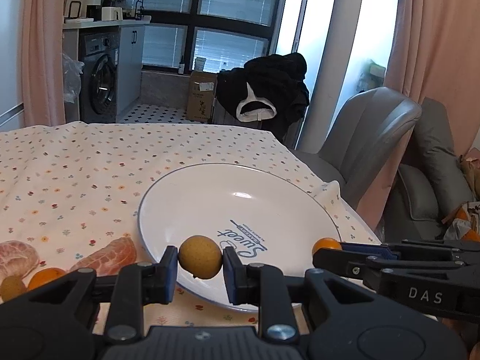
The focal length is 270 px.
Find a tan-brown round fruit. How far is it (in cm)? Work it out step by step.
Pixel: (199, 261)
Endpoints: (189, 272), (213, 241)
Size in pixels = sqrt((213 - 189)^2 + (272 - 241)^2) = 39 px
Physical size: about 2.1 cm
Distance = focal length * physical size / size in pixels = 270 * 2.1 / 39 = 14.5 cm
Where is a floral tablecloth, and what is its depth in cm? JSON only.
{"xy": [58, 171], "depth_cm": 34.3}
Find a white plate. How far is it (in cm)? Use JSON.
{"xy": [189, 193], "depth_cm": 31.1}
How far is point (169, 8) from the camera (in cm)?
228.4
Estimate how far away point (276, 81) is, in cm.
109.7
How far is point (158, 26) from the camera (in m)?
2.394
